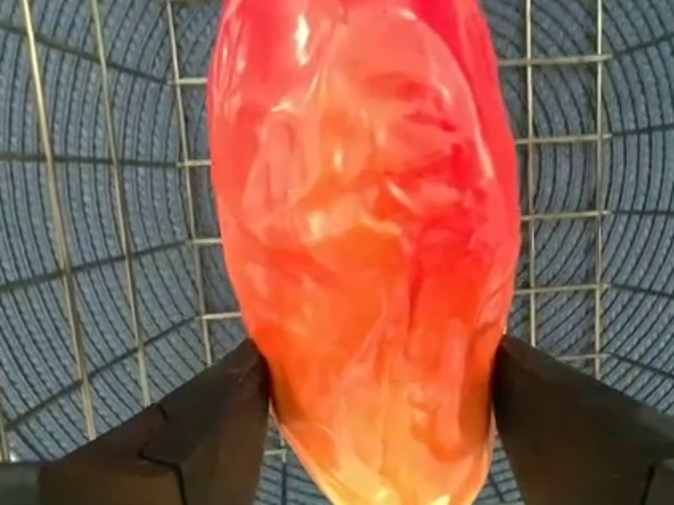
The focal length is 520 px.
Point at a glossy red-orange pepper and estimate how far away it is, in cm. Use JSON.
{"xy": [365, 153], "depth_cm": 8.1}
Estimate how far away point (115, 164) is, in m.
0.191
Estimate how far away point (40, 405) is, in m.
0.199
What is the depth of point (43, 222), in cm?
19.3
